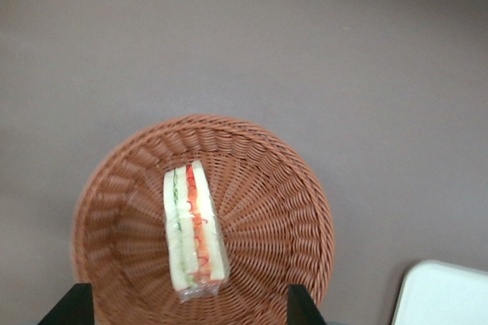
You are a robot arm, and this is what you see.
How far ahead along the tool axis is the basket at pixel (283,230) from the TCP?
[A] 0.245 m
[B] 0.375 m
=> [A] 0.245 m
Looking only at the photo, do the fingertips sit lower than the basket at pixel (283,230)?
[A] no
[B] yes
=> [B] yes
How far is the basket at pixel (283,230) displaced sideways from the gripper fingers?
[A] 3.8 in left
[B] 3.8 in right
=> [B] 3.8 in right
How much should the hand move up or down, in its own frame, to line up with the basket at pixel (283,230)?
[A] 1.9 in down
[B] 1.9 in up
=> [A] 1.9 in down
